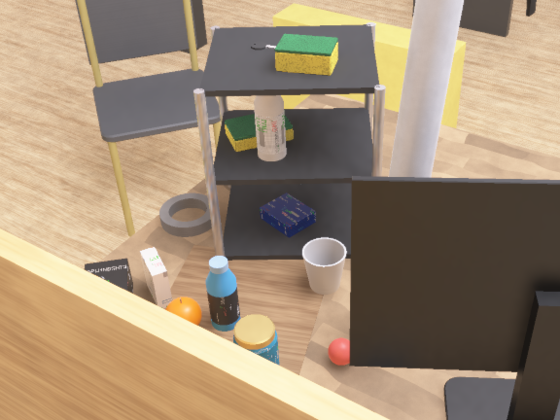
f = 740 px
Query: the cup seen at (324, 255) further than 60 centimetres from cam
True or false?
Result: true
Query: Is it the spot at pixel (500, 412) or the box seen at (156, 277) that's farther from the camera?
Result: the box seen at (156, 277)
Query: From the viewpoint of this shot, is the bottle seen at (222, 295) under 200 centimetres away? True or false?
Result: true
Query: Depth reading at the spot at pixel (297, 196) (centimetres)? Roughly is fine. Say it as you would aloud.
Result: one hundred fifty-three centimetres
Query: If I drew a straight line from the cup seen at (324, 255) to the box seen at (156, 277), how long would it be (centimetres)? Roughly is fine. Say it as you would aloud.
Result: thirty centimetres
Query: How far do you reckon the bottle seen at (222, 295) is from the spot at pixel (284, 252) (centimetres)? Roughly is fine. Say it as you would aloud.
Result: twenty-two centimetres
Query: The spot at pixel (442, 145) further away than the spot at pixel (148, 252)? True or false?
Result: true
